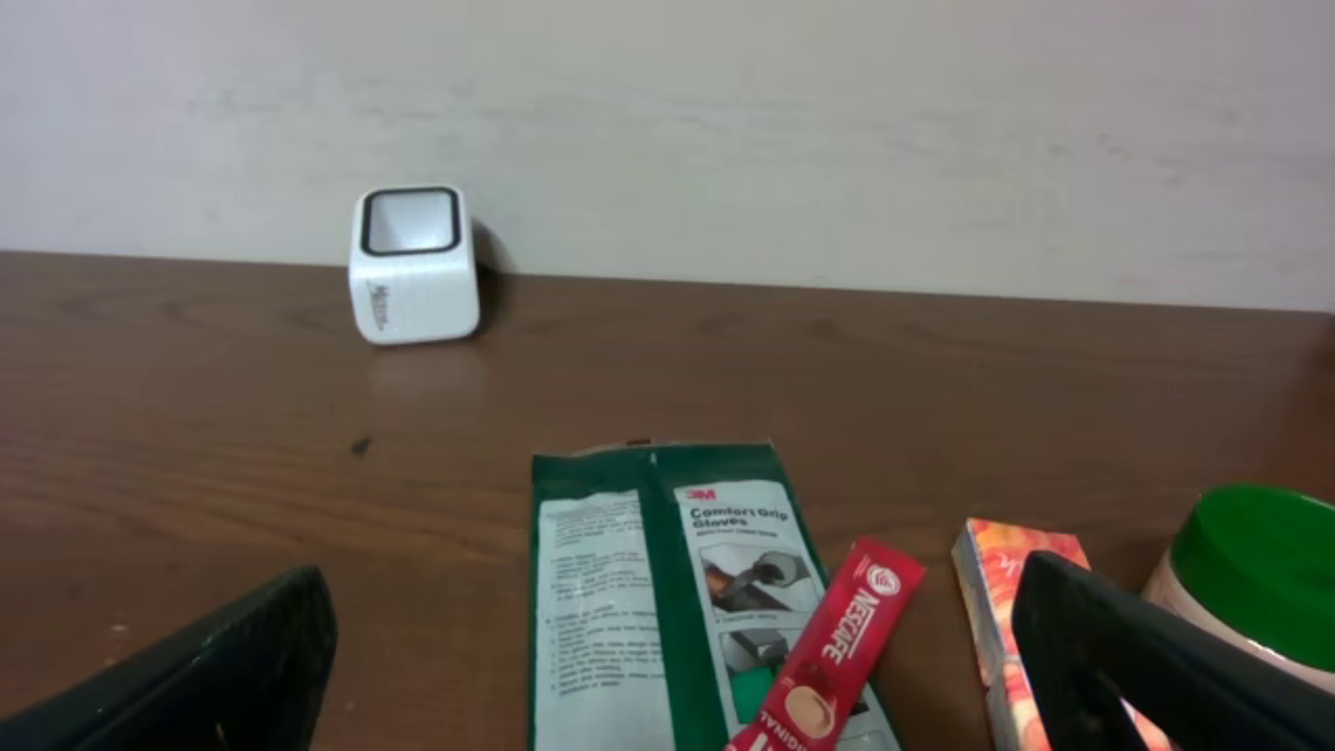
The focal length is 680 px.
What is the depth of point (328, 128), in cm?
57.3
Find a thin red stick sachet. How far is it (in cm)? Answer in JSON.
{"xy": [841, 643], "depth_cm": 26.7}
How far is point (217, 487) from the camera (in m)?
0.367
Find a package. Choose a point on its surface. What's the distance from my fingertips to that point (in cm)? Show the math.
Where the fingertips would meet: pixel (659, 621), depth ≈ 9.5 cm
Package: pixel (678, 574), depth ≈ 30.1 cm
Forward = object depth - fingertip depth = 30.1 - 9.5 = 20.6 cm
Right of the fingertips ≈ 0.8 cm
Down from the fingertips ≈ 5.5 cm
Straight-line distance = √(forward² + right² + down²) = √(20.6² + 0.8² + 5.5²) = 21.3 cm
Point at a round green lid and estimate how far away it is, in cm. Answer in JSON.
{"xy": [1254, 543], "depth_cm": 23.2}
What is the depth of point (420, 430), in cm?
41.5
